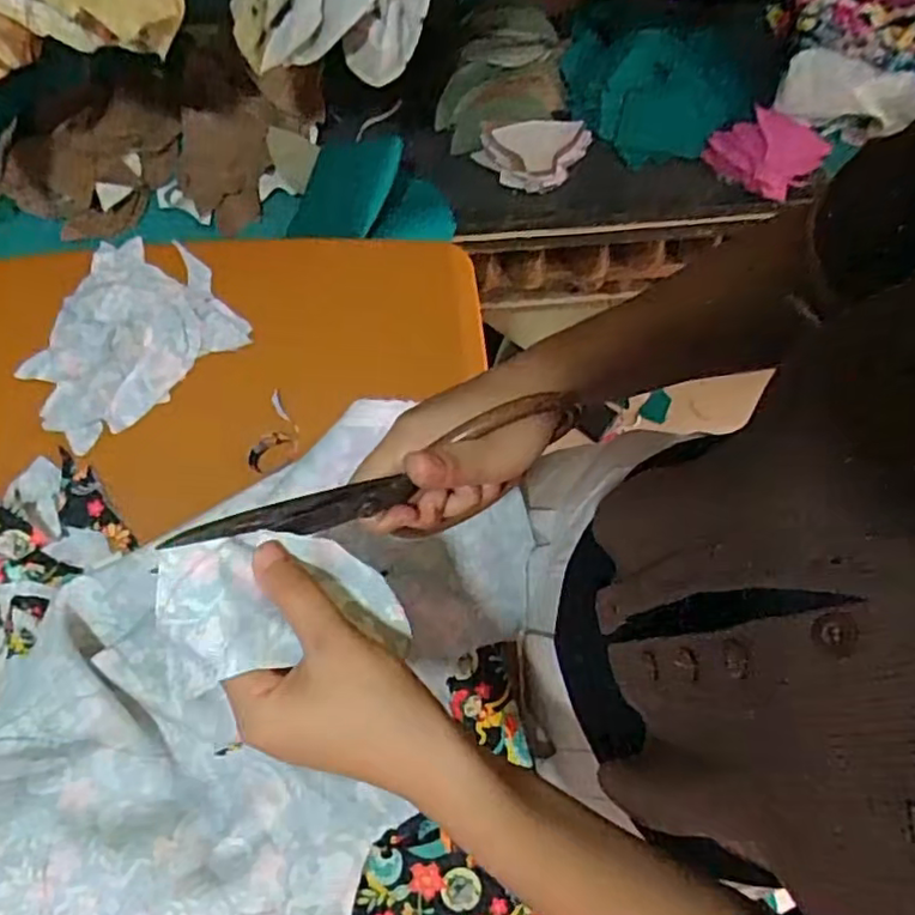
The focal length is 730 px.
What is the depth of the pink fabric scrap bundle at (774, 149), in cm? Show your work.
Edge pixels: (713, 133), (807, 182)
True span ≈ 10.7 cm
Apparent span = √((807 − 713)² + (182 − 133)²) = 106 px
Depth = focal length × true span / apparent span = 730 × 10.7 / 106 = 73.7 cm
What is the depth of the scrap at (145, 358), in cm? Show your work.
Edge pixels: (41, 426), (220, 299)
True span ≈ 18.4 cm
Apparent span = √((220 − 41)² + (426 − 299)²) = 219 px
Depth = focal length × true span / apparent span = 730 × 18.4 / 219 = 61.3 cm
